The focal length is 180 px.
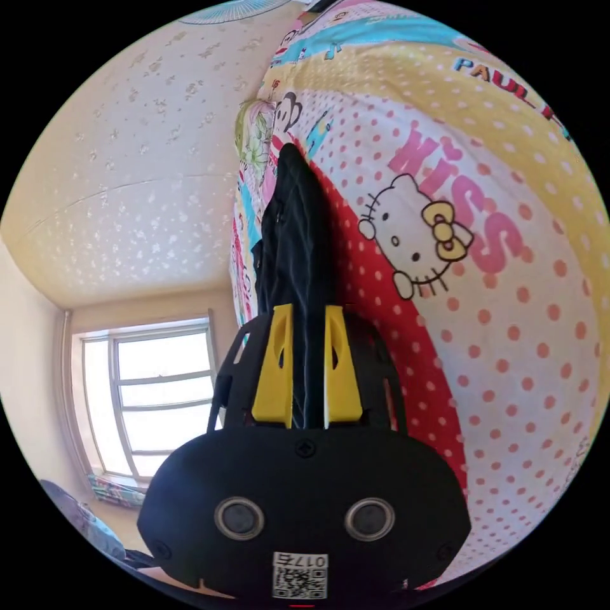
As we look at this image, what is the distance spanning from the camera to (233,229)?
1058 millimetres

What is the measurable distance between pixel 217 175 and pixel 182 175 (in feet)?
0.653

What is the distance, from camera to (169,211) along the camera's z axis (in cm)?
81.0

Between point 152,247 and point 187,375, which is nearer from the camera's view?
point 152,247

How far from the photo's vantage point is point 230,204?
3.082 feet

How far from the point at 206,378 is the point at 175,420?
587 mm

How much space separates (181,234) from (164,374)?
145.3cm

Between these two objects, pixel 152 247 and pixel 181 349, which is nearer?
pixel 152 247

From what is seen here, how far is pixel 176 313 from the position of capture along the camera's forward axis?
63.02 inches

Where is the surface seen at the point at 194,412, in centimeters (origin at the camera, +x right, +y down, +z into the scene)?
(-112.1, 103.4, 145.5)

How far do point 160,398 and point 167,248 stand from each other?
1.497m

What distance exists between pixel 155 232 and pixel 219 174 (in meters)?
0.624

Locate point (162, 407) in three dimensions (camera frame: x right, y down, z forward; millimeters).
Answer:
(-1451, 990, 1328)

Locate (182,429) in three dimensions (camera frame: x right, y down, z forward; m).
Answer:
(-1.241, 1.211, 1.327)

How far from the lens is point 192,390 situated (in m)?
1.539

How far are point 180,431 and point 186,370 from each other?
65.7 cm

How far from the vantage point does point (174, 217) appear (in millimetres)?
865

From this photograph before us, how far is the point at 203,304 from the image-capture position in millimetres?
1745

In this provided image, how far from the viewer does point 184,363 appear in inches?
63.82

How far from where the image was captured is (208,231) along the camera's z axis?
107.9cm
